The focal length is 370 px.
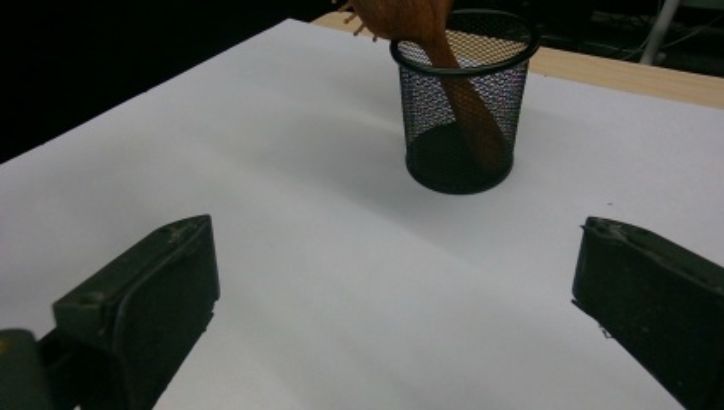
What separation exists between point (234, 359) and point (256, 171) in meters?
0.17

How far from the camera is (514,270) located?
0.22 metres

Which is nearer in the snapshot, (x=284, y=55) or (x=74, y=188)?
(x=74, y=188)

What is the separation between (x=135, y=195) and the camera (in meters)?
0.33

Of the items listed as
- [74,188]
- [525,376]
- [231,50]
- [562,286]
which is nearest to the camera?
[525,376]

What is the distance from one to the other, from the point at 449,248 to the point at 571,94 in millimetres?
205

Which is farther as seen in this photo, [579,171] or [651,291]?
[579,171]

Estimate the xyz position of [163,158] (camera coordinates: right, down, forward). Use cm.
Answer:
(-19.4, -4.5, 36.1)

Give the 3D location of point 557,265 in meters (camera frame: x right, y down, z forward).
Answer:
(0.116, 0.036, 0.219)

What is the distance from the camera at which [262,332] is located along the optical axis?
0.22 meters

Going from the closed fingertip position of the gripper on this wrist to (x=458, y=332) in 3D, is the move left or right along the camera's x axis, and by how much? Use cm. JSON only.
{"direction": "right", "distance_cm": 4.4}

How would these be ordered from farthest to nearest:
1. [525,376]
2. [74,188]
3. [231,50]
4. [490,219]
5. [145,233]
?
[231,50] > [74,188] > [145,233] > [490,219] > [525,376]

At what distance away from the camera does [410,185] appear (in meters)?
0.28

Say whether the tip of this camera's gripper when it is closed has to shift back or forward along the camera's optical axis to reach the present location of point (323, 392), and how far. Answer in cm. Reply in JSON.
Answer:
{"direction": "forward", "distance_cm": 7.8}

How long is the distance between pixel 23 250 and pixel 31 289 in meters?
0.05

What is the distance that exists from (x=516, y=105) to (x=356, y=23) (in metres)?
0.41

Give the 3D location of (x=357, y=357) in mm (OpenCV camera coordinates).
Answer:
(-2, 83, 200)

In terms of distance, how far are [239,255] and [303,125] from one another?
155 millimetres

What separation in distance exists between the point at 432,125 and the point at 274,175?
0.485 feet

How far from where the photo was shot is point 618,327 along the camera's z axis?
0.08 m

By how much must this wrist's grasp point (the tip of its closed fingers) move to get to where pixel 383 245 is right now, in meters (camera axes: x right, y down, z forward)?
(0.006, 0.021, 0.137)

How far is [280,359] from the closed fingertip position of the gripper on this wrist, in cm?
13.4

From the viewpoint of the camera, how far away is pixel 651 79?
365 mm

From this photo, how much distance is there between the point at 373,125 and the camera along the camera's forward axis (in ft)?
1.14

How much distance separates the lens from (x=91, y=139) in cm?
40.6

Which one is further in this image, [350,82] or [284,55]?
[284,55]

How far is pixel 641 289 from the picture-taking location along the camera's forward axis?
0.230ft
